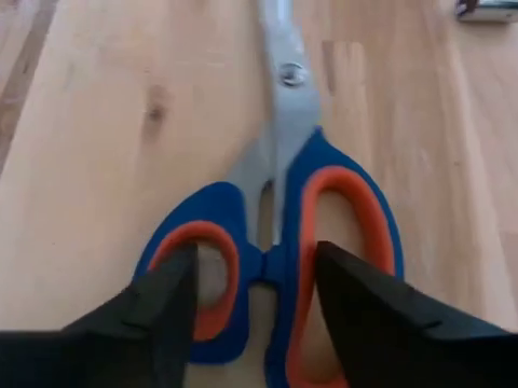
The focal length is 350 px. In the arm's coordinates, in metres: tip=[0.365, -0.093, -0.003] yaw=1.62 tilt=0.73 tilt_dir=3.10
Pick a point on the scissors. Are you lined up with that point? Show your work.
Scissors: at (284, 184)
Where the gripper would land if lowered vertically: (259, 258)
Error right in the picture: about 0.008 m
Error up in the picture: about 0.025 m
Picture right, in the arm's axes = (cos(yaw), sin(yaw)) = (cos(1.62), sin(1.62)) = (-0.049, 0.999)
Picture up, in the arm's axes = (-sin(yaw), cos(yaw)) = (-0.999, -0.049)
Move = error right * picture right + error up * picture up = 0.008 * (-0.049, 0.999) + 0.025 * (-0.999, -0.049) = (-0.025, 0.007) m
New position = tip + move = (0.365, -0.093) + (-0.025, 0.007) = (0.340, -0.086) m
Distance to move = sqrt((-0.025)^2 + 0.007^2) = 0.026 m
Lined up (within 0.02 m)? 0.026 >= 0.02, so no
